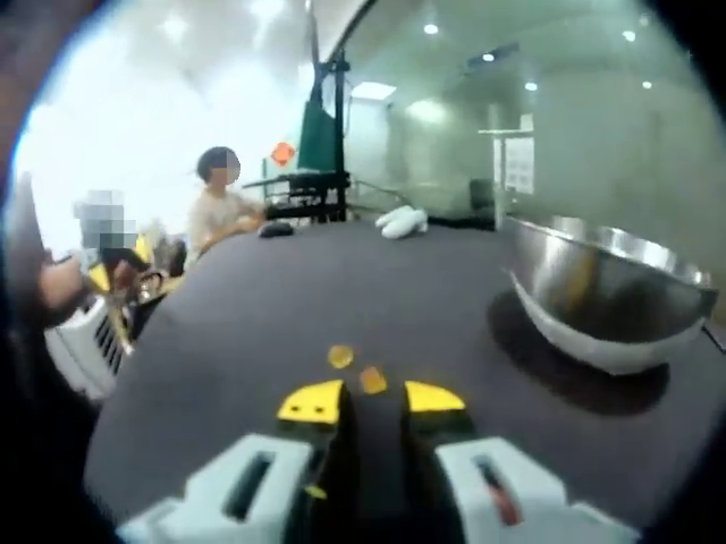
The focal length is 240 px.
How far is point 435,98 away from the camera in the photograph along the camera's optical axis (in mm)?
677

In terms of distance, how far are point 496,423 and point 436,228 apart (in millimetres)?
556

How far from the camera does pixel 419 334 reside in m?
0.175

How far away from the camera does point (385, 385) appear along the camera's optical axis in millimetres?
125

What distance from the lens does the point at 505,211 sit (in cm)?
57.2

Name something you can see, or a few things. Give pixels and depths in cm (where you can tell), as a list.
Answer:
- stainless steel bowl [607,300]
- dark table [284,295]: 24.4 cm
- person [221,204]

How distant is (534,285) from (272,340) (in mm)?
185

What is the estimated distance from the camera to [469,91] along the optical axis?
52.8 centimetres

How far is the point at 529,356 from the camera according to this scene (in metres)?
0.137

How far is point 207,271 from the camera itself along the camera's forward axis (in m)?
0.329

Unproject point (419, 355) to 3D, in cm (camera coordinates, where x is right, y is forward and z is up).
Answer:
(3.2, 15.3, -5.5)

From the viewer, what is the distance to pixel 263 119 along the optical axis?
2.917 metres

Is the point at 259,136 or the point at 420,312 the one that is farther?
the point at 259,136

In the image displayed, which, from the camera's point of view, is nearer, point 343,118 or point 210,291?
point 210,291

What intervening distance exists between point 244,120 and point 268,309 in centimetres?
410.1

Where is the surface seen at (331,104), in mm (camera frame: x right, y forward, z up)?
(-159, 752, 664)

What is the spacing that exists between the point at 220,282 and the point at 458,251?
382 mm

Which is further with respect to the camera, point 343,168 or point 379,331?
point 343,168
